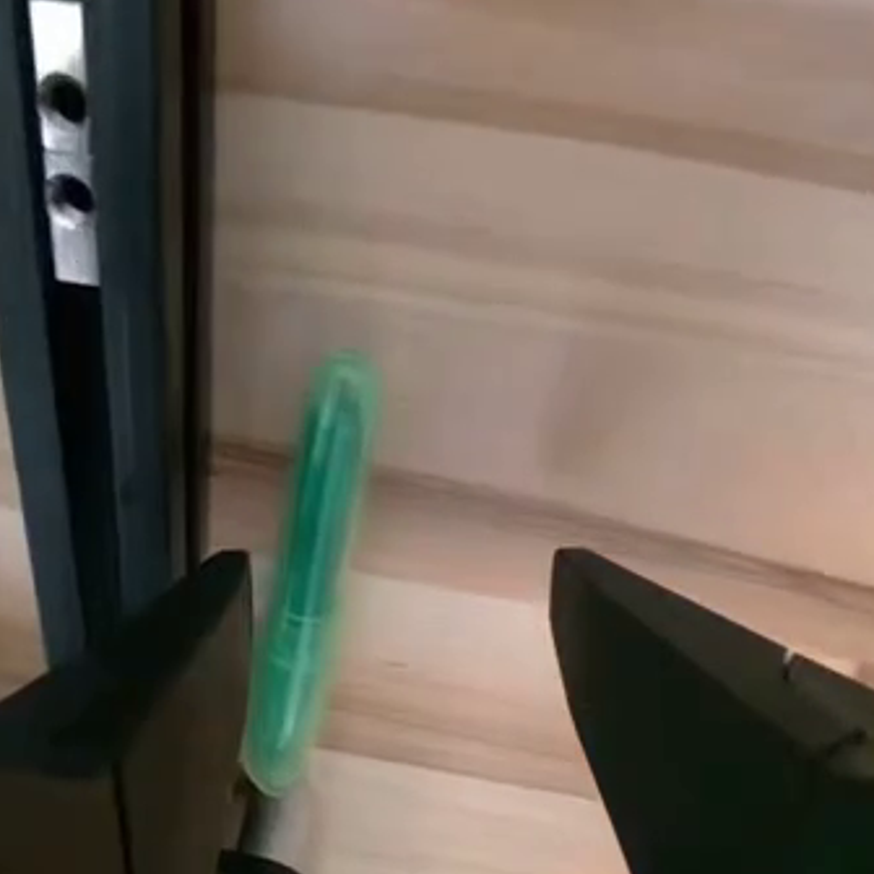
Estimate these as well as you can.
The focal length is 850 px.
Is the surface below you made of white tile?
No, it's light wood.

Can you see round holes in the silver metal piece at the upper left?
Yes, the silver metal piece has two round holes in it.

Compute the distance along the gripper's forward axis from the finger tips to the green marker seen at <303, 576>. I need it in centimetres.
1.2

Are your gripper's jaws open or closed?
The jaws are open, with a wide gap between them.

